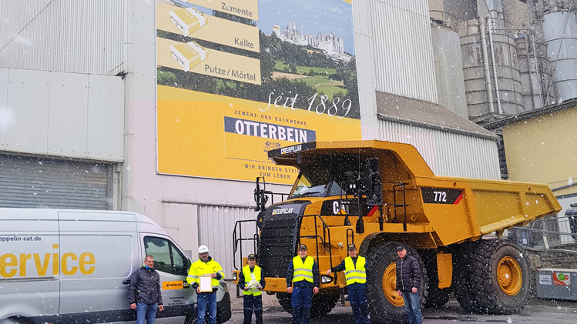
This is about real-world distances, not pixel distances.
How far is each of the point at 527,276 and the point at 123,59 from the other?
1139cm

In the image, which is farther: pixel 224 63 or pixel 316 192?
pixel 224 63

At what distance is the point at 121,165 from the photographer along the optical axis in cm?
1657

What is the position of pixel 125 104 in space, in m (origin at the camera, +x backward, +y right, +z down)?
(-16.71, -4.25, -1.51)

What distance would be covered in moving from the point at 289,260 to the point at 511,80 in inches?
1046

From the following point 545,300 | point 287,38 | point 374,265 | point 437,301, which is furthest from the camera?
point 287,38

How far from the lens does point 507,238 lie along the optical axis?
13.5 m

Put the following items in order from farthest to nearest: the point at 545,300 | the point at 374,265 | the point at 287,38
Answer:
the point at 287,38
the point at 545,300
the point at 374,265

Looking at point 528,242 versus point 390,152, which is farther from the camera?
point 528,242

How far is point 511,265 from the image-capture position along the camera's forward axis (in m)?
13.4

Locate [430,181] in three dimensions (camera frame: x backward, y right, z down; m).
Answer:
(-12.32, 2.79, 0.38)

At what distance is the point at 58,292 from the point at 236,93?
10.3 m

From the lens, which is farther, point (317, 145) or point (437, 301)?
point (437, 301)

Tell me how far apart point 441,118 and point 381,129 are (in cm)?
406

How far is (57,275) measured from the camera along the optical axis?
9100 mm

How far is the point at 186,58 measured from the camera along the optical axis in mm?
17655

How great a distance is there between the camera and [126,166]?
16283mm

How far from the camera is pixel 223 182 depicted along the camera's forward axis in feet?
58.5

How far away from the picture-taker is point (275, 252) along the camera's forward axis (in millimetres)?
11479

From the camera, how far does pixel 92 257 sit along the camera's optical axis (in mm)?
9460

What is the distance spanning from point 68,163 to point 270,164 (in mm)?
5655

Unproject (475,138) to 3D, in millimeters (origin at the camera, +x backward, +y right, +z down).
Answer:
(-25327, 7591, -939)

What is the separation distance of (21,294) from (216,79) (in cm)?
1032
